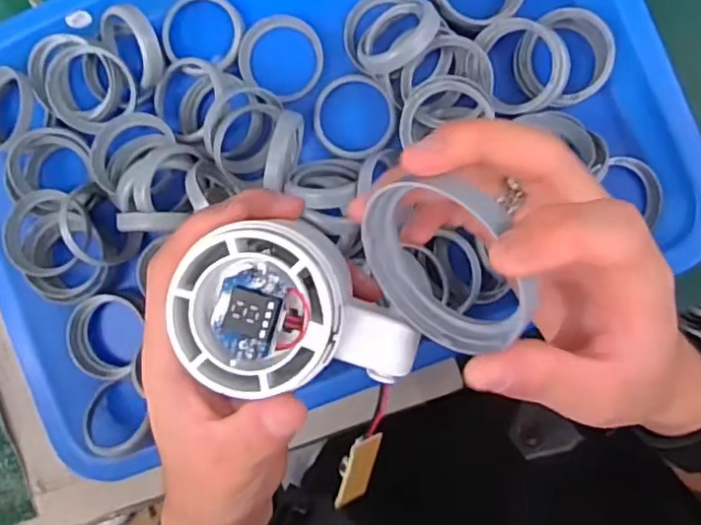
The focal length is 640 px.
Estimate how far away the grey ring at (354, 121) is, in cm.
44.5
